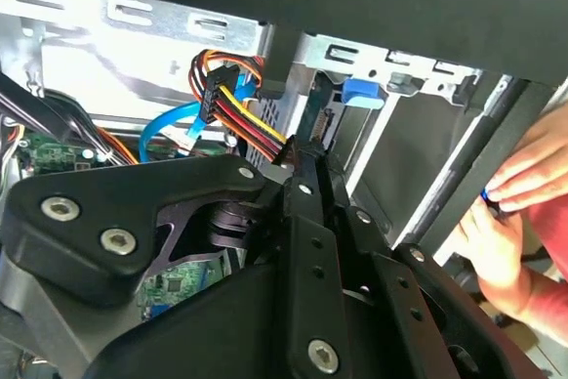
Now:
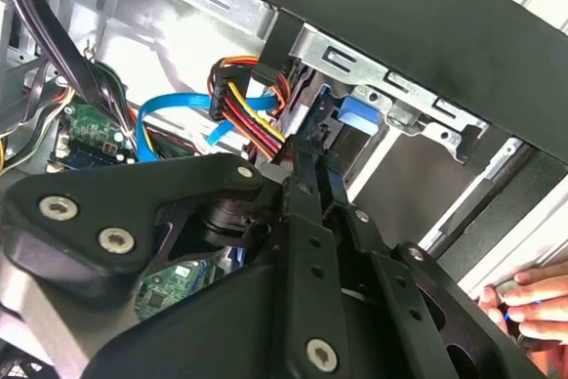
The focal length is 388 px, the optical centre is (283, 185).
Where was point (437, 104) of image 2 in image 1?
[436, 66]
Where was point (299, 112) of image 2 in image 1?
[298, 104]
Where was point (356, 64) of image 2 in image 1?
[359, 55]
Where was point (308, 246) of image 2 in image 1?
on the gripper
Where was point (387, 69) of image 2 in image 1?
[388, 50]
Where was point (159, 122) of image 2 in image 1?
[123, 124]
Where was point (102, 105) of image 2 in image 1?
[74, 137]
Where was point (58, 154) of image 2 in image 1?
hidden
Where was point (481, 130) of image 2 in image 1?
[476, 76]
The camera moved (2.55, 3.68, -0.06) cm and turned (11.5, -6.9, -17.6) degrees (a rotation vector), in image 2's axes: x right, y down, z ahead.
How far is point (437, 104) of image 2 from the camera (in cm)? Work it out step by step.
Match in image 1: (436, 66)
Lens distortion: small
Without the rotation = (436, 66) rotated by (-11.5, 6.9, 17.6) degrees = (505, 201)
Shift in y = 201 − 104 = 97 px
Pixels from centre = 201 − 185 = 16 px
Depth = (focal length × move down − pixels from centre × move ahead) / shift = (388 × 3.68 − 16 × (-0.06)) / 97 = (1427.84 − (-0.96)) / 97 = 1428.8 / 97 = 14.7 cm
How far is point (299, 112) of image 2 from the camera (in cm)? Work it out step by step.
Match in image 1: (298, 104)
Lens distortion: small
Without the rotation = (298, 104) rotated by (-11.5, 6.9, 17.6) degrees = (356, 197)
Shift in y = 197 − 112 = 85 px
Pixels from centre = 197 − 185 = 12 px
Depth = (focal length × move down − pixels from centre × move ahead) / shift = (388 × 3.68 − 12 × (-0.06)) / 85 = (1427.84 − (-0.72)) / 85 = 1428.56 / 85 = 16.8 cm
